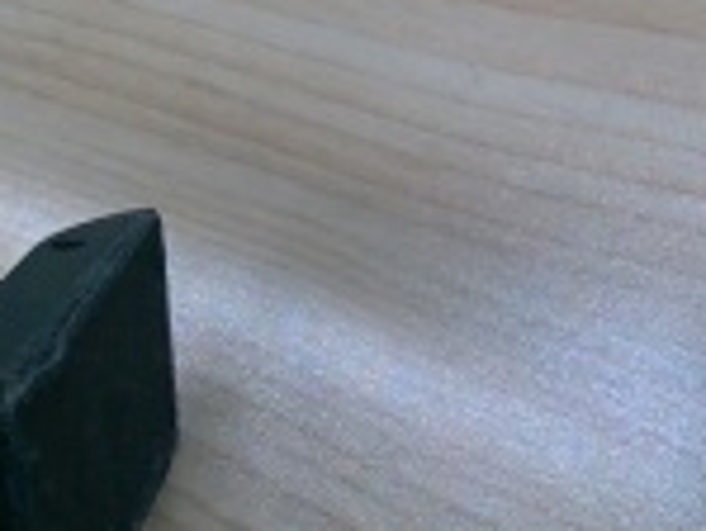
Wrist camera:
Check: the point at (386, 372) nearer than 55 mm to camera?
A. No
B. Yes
A

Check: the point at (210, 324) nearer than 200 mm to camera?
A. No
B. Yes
B

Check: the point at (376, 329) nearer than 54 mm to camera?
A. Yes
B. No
B

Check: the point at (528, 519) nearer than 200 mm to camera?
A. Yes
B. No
A

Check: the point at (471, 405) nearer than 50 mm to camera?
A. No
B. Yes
A

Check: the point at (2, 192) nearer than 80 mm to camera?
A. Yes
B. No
B

